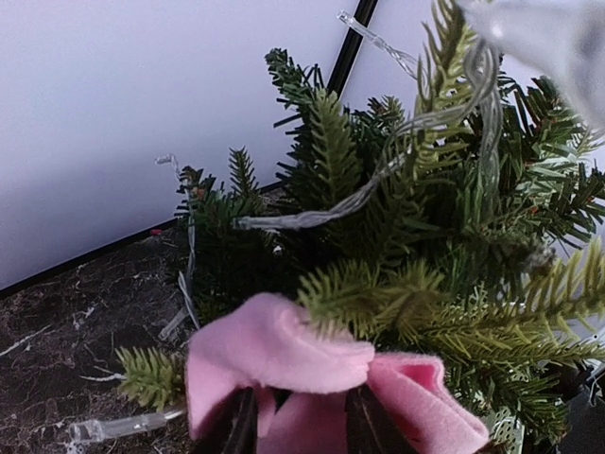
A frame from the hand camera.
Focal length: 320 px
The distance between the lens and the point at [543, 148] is 79 mm.
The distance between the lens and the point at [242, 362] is 76 mm.
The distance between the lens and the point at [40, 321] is 331 mm.
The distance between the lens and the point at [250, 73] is 534 mm.
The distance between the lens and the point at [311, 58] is 638 mm.
